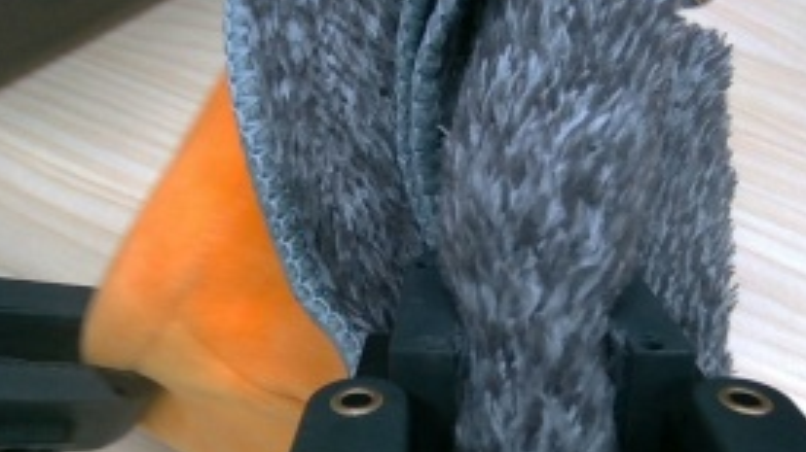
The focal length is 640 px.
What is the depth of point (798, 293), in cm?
23.9
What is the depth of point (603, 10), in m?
0.085
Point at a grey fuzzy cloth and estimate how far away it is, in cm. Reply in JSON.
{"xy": [480, 83], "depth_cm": 8.6}
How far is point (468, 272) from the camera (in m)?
0.082
